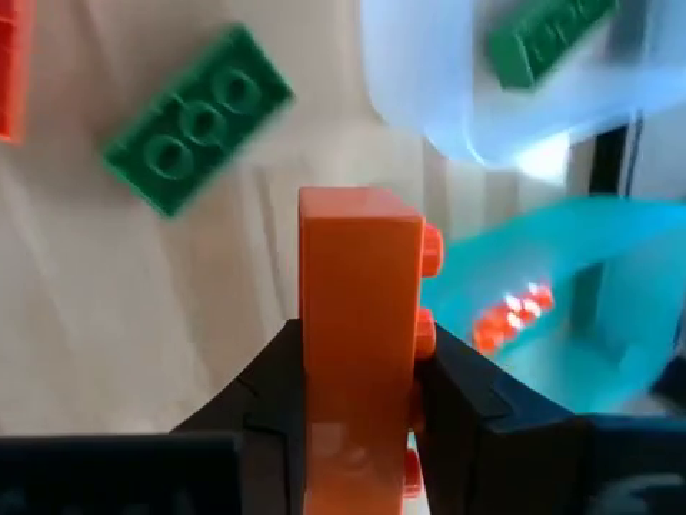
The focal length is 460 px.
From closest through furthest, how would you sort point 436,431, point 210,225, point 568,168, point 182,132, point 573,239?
1. point 436,431
2. point 182,132
3. point 210,225
4. point 573,239
5. point 568,168

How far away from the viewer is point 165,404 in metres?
0.209

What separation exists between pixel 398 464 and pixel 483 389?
0.085 feet

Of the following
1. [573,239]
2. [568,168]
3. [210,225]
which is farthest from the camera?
[568,168]

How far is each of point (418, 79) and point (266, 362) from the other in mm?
127

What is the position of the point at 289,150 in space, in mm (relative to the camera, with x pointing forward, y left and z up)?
(199, 23, 46)

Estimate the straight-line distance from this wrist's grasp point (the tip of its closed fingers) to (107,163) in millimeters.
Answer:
96

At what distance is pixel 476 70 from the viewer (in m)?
0.239

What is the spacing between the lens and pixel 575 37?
233mm

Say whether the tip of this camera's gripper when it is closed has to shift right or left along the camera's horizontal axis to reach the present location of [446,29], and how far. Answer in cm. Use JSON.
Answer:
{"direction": "right", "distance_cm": 3.0}

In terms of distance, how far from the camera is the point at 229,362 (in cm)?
22.0

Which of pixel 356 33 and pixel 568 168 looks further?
pixel 568 168

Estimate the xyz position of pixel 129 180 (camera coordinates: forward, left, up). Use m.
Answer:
(0.144, 0.069, 0.025)

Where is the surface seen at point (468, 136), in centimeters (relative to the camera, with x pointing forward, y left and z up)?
(15.7, -4.1, 4.0)

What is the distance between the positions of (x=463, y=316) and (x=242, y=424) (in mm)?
159

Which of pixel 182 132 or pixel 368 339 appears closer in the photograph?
pixel 368 339

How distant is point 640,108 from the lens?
210mm

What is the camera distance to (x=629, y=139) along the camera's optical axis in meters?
0.300

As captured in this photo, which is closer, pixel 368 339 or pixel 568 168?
pixel 368 339

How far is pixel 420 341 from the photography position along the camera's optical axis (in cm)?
8.3

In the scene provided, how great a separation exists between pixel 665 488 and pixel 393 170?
0.673 feet

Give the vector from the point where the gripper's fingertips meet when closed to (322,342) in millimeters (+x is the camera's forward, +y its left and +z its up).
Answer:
(-31, 6, 4)

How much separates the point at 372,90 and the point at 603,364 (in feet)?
0.865

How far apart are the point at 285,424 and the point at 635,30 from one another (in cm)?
31.0

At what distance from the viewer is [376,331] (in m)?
0.079

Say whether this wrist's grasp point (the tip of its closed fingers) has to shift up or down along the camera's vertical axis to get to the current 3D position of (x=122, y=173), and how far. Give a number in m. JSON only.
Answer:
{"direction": "up", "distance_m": 0.046}

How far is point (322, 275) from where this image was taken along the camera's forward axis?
2.96 inches
